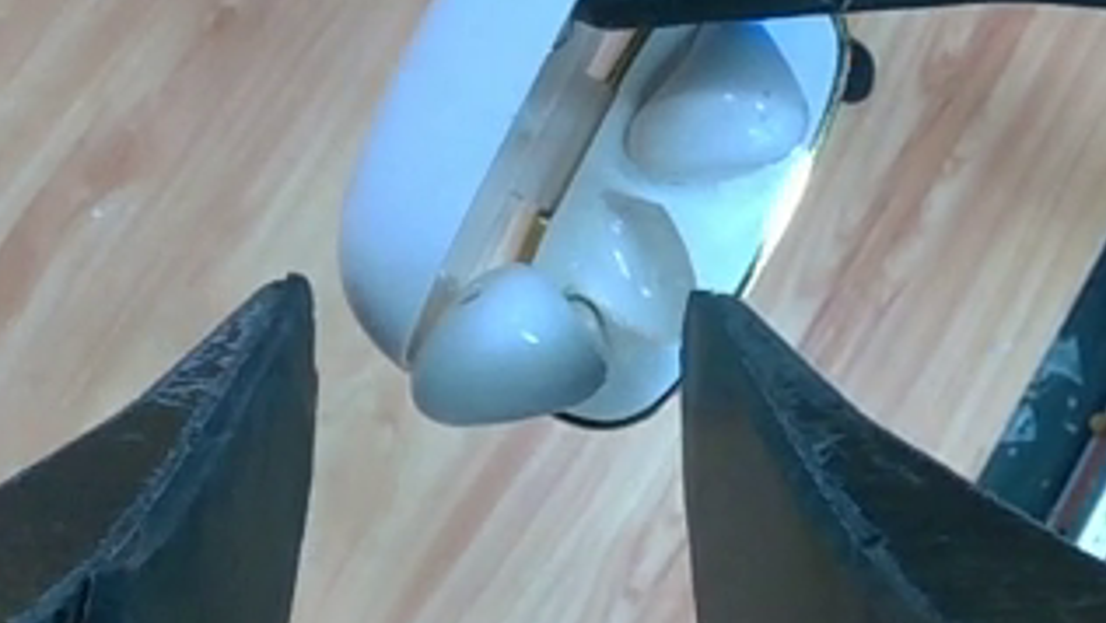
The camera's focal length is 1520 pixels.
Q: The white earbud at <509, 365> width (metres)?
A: 0.019
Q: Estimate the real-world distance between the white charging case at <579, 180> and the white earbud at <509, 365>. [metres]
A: 0.021
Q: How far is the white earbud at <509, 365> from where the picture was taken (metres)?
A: 0.143
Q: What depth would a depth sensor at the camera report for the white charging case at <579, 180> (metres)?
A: 0.153
